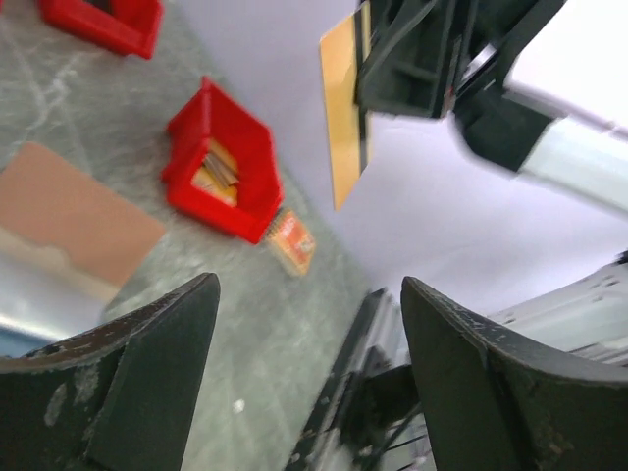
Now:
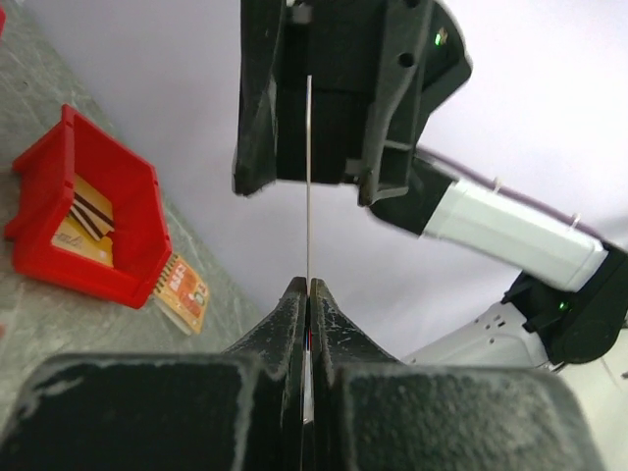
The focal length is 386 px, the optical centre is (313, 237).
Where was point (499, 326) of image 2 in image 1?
[610, 285]
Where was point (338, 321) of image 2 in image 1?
on the gripper
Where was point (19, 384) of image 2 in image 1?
[170, 283]
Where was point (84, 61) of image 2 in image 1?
[218, 44]
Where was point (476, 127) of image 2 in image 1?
[609, 76]
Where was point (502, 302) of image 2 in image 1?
[618, 263]
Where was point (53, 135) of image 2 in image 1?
[195, 100]
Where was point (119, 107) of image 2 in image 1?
[244, 83]
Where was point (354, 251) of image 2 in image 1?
[459, 216]
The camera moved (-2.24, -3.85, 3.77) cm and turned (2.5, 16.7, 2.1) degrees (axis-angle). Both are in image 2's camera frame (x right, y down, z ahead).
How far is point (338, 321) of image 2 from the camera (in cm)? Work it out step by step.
Same point in image 1: it moves with the camera, so can't triangulate
Estimated depth ≈ 9.8 cm
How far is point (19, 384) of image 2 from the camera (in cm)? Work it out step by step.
Same point in image 1: (170, 283)
Lens distortion: small
Without the rotation = (170, 283) rotated by (-2.5, -16.7, -2.1) degrees = (23, 318)
Disparity in y = 318 - 384 = -66 px
Pixels from centre = 318 - 237 = 81 px
Depth = (focal length * move down - pixels from centre * move ahead) / disparity = (386 * (-3.85) - 81 * 3.77) / (-66) = (-1486.1 - 305.37) / (-66) = -1791.47 / (-66) = 27.1 cm
